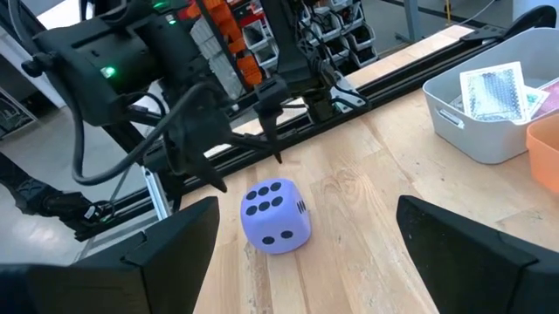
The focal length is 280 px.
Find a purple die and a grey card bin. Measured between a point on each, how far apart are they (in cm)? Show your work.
Purple die: at (274, 214), depth ≈ 35.2 cm
Grey card bin: at (490, 140), depth ≈ 34.7 cm
Gap in the image plane ≈ 28.3 cm
Depth gap = 35.2 - 34.7 = 0.5 cm
Distance = sqrt(gap in the image plane^2 + depth gap^2) = sqrt(28.3^2 + 0.5^2) = 28.3 cm
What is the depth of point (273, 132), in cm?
33.4
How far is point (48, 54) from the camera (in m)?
0.214
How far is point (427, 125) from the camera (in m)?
0.476
